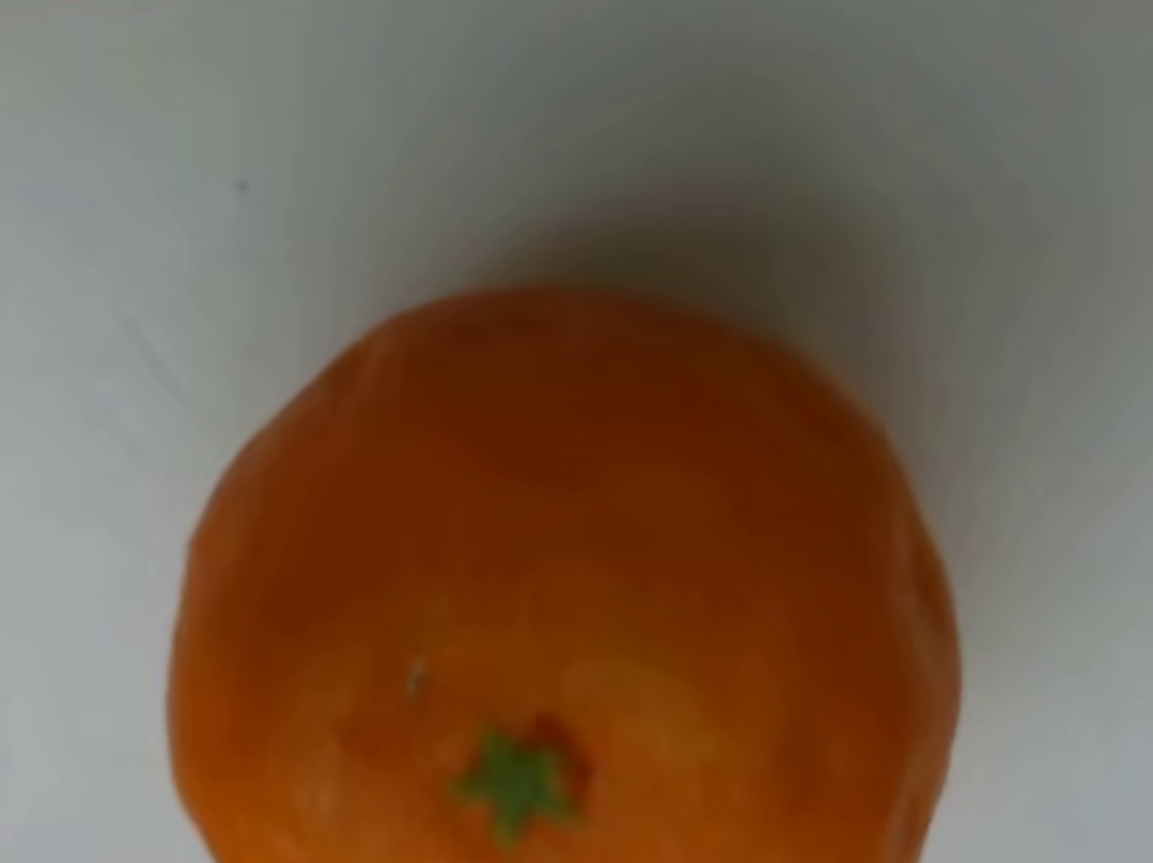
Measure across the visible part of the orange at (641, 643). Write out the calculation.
Physical span ≈ 7.3 cm
Edges: (173, 643), (954, 643)
Apparent span = 954 − 173 = 781 px
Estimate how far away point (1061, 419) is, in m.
0.183
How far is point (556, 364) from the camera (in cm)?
14.6
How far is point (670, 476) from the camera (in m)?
0.138
